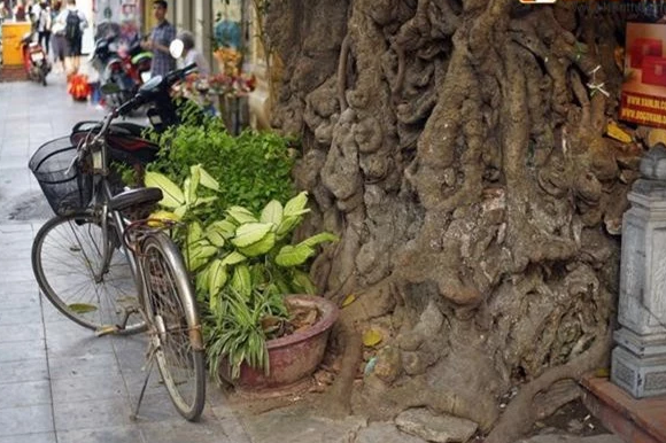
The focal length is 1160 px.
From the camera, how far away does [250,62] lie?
15.0 metres

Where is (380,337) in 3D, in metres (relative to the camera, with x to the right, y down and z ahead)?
(0.26, 0.65, 6.46)

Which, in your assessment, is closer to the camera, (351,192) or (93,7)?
(351,192)

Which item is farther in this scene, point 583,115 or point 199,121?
point 199,121

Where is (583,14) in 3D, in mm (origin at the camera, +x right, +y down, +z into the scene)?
(1355, -1119, 6260)

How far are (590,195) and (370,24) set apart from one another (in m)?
1.73

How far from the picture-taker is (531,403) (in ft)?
19.5

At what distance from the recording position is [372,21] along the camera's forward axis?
6.87 m

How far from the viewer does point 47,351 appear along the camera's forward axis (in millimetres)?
7102

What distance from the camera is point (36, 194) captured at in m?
11.9

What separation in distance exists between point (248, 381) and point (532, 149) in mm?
1970

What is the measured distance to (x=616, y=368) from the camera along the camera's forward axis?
592cm

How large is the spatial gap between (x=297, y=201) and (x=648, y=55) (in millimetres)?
2166

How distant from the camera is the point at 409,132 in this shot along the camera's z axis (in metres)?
6.76

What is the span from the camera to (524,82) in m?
6.11

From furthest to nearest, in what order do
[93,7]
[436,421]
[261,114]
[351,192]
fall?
[93,7]
[261,114]
[351,192]
[436,421]

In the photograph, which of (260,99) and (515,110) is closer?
(515,110)

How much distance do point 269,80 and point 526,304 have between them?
403 centimetres

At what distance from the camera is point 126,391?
6.46 metres

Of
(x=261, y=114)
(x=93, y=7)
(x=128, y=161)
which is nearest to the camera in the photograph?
(x=128, y=161)

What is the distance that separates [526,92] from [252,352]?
199 cm

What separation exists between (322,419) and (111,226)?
79.1 inches

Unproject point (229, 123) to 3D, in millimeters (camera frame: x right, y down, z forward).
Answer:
(-1203, -1137, 13472)
